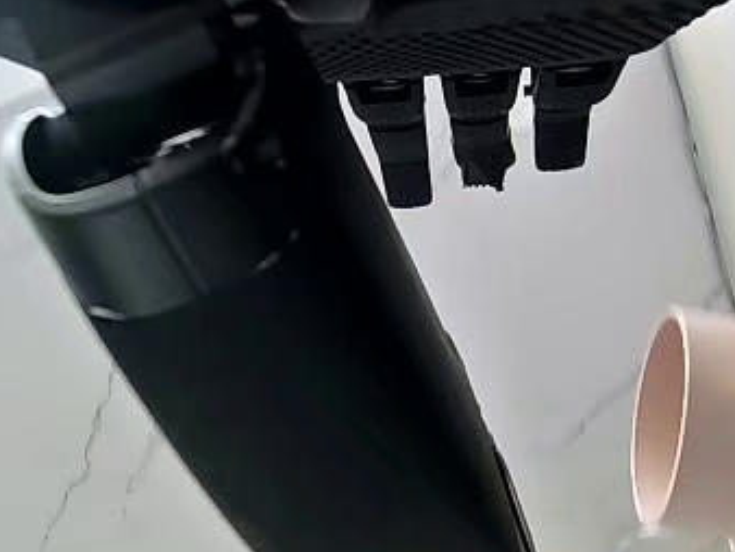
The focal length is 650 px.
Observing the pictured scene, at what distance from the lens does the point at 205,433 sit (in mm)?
72

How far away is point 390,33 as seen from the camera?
0.201ft

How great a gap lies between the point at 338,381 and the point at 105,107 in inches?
1.38

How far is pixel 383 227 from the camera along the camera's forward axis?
77 millimetres

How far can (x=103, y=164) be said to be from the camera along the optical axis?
6.4 cm

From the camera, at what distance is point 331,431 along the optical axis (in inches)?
2.83

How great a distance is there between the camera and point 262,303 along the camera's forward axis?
0.066 metres

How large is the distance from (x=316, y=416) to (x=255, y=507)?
0.59 inches

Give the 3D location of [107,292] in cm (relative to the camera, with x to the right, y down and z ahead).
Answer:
(-2.5, 0.2, 6.4)

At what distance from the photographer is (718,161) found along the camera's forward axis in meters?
0.598

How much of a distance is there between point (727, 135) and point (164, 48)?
1.948 ft

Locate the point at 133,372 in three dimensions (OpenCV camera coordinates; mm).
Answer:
(-24, 10, 70)

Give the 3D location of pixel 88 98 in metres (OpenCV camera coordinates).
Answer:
(-0.026, -0.016, 0.062)

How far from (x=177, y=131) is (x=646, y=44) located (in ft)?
0.165

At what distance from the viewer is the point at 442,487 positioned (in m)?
0.078

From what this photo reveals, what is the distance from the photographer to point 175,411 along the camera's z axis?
71mm
